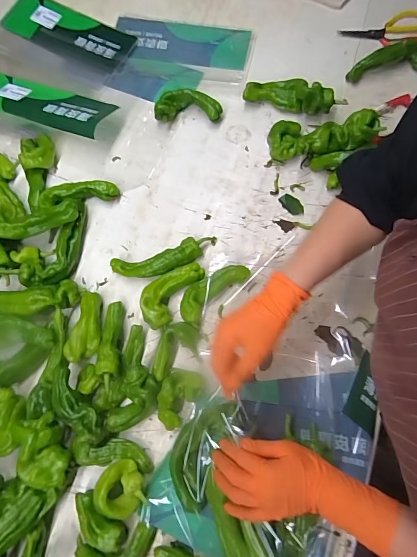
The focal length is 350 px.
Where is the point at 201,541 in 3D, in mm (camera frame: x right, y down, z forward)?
(-7, 371, 490)

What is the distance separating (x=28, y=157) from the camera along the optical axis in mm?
639

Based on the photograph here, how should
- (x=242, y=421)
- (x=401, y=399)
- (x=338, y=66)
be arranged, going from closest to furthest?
1. (x=401, y=399)
2. (x=242, y=421)
3. (x=338, y=66)

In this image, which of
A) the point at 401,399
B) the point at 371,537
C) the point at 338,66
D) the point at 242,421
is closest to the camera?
the point at 401,399

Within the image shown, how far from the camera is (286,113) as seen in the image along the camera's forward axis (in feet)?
2.100

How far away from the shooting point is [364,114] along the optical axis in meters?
0.556

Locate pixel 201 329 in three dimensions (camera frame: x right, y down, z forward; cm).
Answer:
(-0.8, 8.3, 56.7)

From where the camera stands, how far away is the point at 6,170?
671 millimetres

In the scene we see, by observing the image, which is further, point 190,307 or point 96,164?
point 96,164

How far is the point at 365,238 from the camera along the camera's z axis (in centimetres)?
39.4

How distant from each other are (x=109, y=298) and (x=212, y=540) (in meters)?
0.391

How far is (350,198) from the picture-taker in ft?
1.286

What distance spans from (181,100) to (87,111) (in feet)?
0.553

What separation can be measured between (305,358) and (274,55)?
0.582 metres

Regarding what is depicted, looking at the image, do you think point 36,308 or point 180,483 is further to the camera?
point 36,308

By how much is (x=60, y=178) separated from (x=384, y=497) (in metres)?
0.712

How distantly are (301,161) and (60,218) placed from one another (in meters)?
0.428

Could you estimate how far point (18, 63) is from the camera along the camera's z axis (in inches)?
28.68

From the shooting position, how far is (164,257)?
57.3 centimetres

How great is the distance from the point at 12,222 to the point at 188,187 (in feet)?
0.970

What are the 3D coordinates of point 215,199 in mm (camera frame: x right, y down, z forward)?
(17, -143, 625)

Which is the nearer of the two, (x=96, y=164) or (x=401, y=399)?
(x=401, y=399)

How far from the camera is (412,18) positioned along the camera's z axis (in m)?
0.645
